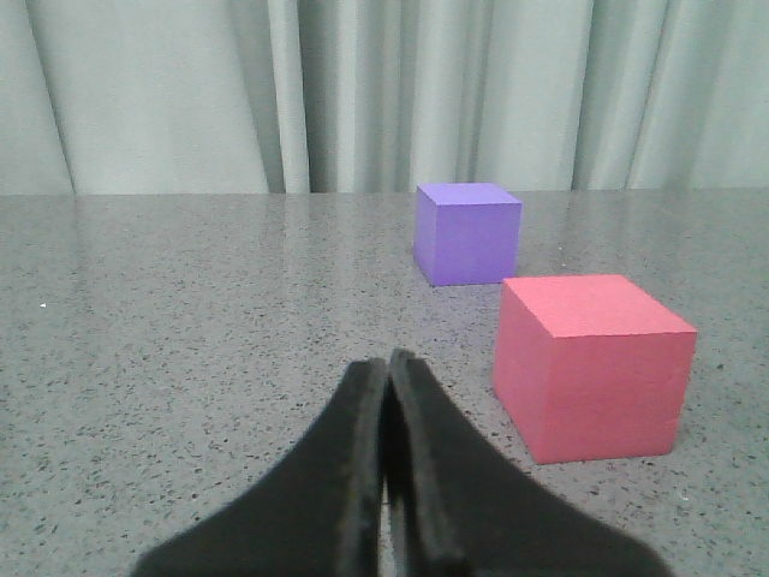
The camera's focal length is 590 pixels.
### If a vertical line swept across the image from right to left, which would it hit last: the pink-red cube at (592, 363) or the purple cube at (468, 232)?
the purple cube

### To drag a selection box from the center of the pink-red cube at (592, 363) to the center of the purple cube at (468, 232) in top-origin pixel coordinates, would the y displacement be positive or negative?
negative

### Would the purple cube at (468, 232) lead if the pink-red cube at (592, 363) and the purple cube at (468, 232) got reeled in toward the camera together?
no

### If the purple cube at (468, 232) were perfectly sharp in this shot, would any blur on the pink-red cube at (592, 363) come from it being in front of the focus or behind the focus?
in front of the focus

### If a tracker's offset is estimated x minus true x (rightward positive), and it put the estimate on the pink-red cube at (592, 363) when the truth was the purple cube at (468, 232), is the offset negative or positive?
positive

